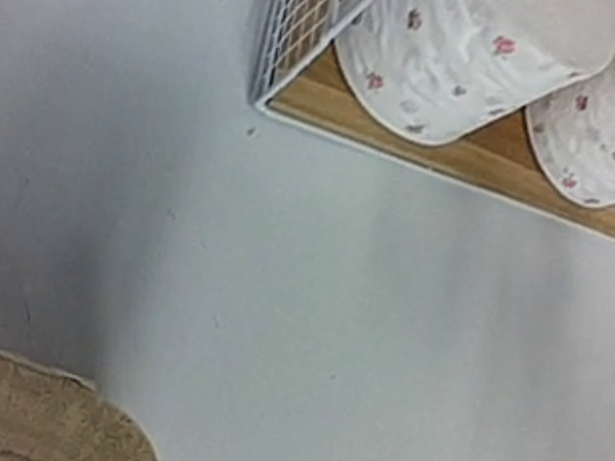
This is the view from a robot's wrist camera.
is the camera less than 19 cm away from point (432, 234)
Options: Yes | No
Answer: No
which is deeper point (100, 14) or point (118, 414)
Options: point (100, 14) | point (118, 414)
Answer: point (100, 14)
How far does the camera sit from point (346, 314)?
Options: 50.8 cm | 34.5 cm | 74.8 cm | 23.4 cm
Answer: 34.5 cm
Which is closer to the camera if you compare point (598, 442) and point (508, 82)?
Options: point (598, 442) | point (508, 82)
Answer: point (508, 82)
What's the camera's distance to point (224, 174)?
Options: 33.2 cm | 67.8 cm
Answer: 33.2 cm
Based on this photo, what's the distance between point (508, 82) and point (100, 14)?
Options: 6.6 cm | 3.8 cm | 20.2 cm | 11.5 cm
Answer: 20.2 cm
